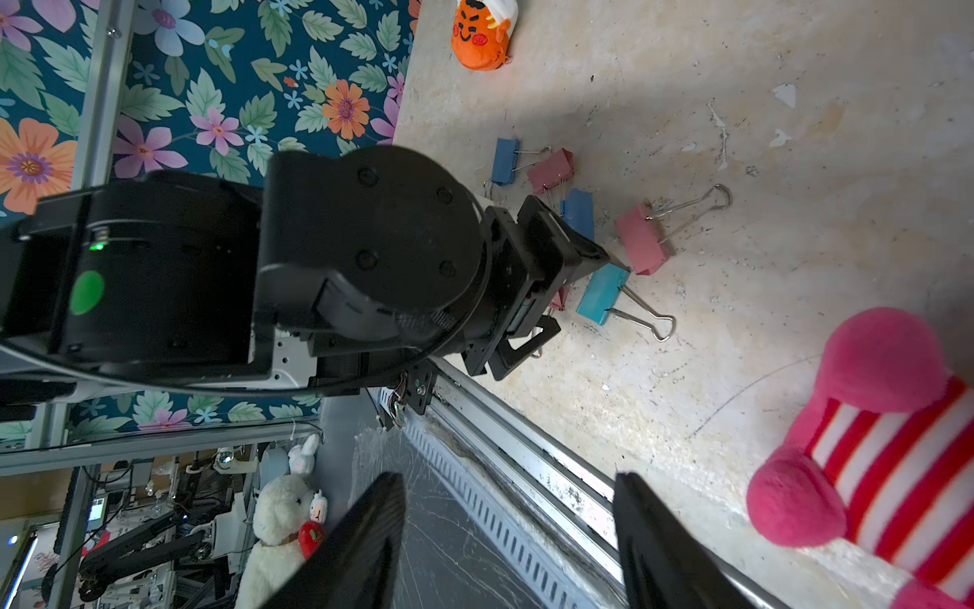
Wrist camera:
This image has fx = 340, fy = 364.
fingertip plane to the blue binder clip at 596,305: 19.9 centimetres.
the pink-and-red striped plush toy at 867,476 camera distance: 14.5 centimetres.
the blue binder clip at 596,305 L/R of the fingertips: Right.
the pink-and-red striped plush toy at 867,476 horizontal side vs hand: Right.
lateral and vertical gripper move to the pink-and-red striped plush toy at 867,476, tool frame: Right 15.5 centimetres / down 4.2 centimetres.
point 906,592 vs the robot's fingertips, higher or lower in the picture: Lower.
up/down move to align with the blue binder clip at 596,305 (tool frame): Down 5.0 centimetres.
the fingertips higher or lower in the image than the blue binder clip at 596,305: Lower.
